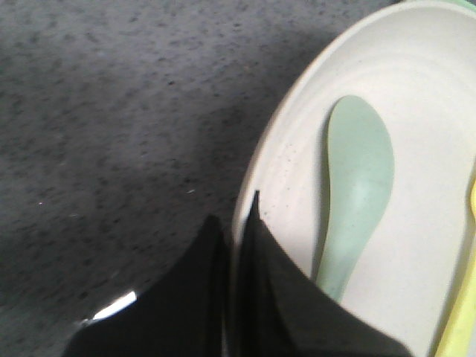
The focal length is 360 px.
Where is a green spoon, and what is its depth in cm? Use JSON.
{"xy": [357, 187], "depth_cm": 17.4}
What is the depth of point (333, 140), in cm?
16.8
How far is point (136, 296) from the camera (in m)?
0.17
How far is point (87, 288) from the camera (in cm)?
16.0
